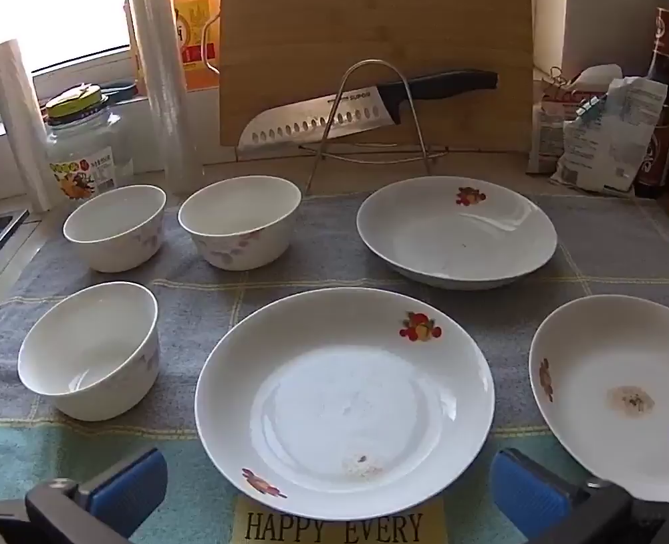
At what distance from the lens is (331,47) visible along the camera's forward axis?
52.3cm

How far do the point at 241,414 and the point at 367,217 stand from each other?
0.23 meters

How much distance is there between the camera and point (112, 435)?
304 millimetres

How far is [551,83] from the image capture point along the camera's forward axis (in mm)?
552

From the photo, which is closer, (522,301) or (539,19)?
(522,301)

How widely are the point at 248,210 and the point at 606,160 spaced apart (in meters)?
0.41

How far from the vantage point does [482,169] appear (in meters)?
0.60

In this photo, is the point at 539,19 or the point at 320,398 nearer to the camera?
the point at 320,398

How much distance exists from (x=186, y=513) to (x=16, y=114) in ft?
1.82

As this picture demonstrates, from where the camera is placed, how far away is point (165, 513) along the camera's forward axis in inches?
10.19

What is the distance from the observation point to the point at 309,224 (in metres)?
0.51

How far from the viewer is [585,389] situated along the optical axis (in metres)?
0.31

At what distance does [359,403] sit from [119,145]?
1.501 feet

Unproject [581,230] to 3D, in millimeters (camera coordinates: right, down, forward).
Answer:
(258, -50, 481)

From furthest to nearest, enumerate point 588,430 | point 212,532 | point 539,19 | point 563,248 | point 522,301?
point 539,19 → point 563,248 → point 522,301 → point 588,430 → point 212,532

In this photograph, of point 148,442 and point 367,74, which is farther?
point 367,74

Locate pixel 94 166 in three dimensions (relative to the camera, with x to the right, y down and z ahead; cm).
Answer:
(-28.8, -13.5, 54.9)

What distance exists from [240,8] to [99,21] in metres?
0.33

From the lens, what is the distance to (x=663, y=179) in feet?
1.74

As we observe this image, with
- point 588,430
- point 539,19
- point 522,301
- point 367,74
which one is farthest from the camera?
point 539,19

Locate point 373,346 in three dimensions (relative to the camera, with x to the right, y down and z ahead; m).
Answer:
(0.028, 0.053, 0.353)

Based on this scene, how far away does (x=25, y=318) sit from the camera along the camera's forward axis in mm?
420

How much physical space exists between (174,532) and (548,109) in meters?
0.59
